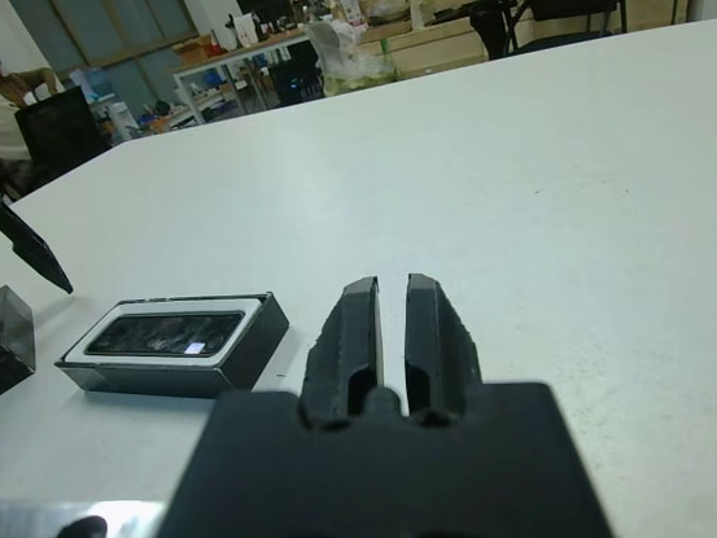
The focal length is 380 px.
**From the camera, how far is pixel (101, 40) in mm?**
3850 millimeters

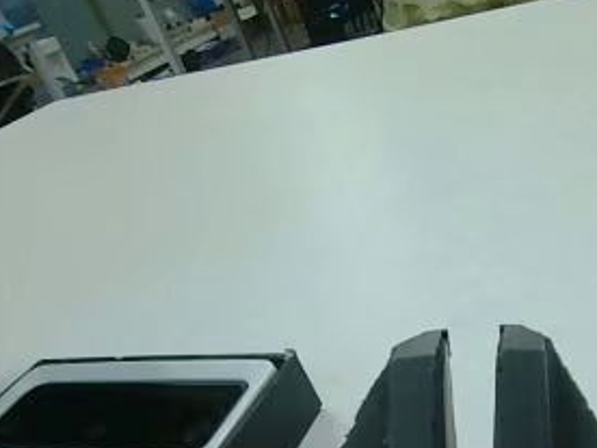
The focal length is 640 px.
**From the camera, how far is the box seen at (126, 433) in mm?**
189 millimeters

